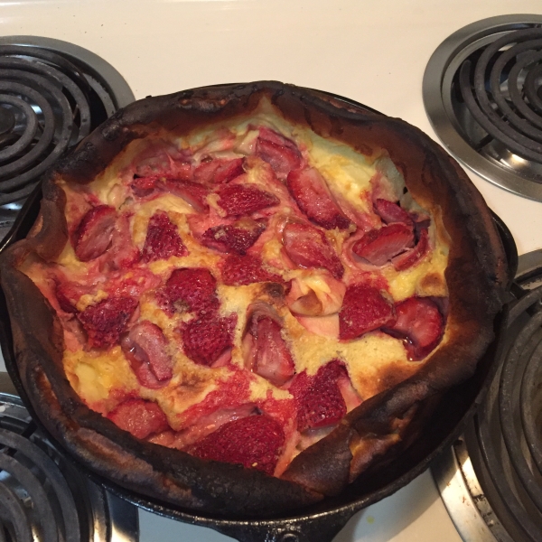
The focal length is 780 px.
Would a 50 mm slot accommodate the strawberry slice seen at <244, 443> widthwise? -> yes
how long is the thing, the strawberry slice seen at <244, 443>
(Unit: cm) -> Around 5.1 cm, longest side.
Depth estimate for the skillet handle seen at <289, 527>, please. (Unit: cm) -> Roughly 36.1 cm.
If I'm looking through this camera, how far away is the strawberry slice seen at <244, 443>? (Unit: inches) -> Depth: 15.8 in.
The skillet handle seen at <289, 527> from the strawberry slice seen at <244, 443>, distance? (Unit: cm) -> Just about 5.5 cm.
